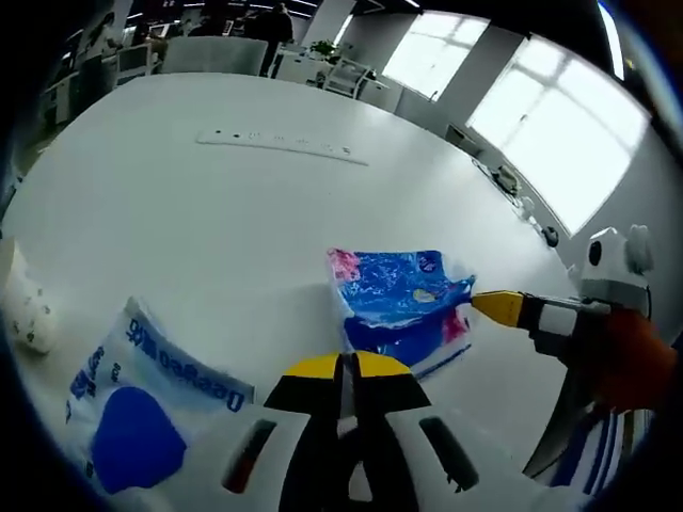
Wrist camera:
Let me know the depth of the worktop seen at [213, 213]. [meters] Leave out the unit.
0.186

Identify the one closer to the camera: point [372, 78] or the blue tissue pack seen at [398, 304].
blue tissue pack seen at [398, 304]

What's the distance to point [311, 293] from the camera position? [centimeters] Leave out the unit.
18.1

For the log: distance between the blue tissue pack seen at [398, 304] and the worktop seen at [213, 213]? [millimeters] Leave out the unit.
182

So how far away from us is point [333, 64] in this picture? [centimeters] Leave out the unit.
228.5

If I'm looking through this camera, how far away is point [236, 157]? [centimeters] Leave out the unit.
25.0

